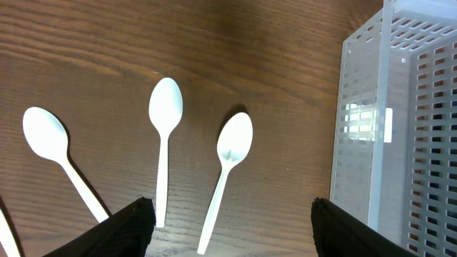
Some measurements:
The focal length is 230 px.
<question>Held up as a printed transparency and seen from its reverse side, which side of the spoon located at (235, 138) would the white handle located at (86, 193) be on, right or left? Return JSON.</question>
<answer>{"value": "right"}</answer>
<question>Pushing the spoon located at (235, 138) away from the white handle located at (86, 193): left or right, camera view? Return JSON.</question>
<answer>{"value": "right"}</answer>
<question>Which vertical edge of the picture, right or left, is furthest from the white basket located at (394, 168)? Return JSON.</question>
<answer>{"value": "left"}</answer>
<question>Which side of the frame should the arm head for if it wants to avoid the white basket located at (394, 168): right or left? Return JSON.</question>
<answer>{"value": "left"}</answer>
